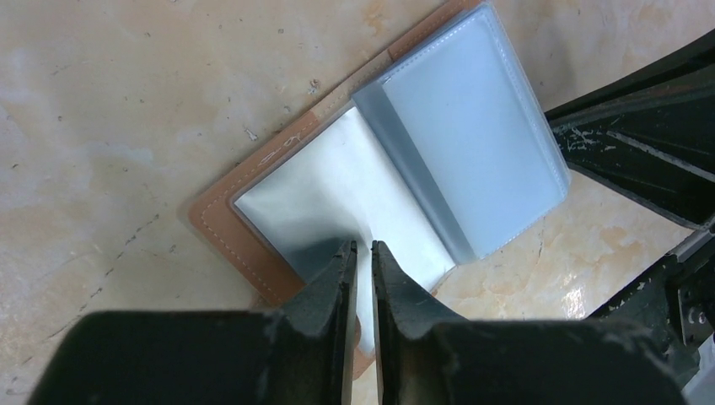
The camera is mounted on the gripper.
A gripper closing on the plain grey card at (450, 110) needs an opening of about 67 mm.
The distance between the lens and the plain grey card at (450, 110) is 148 mm.
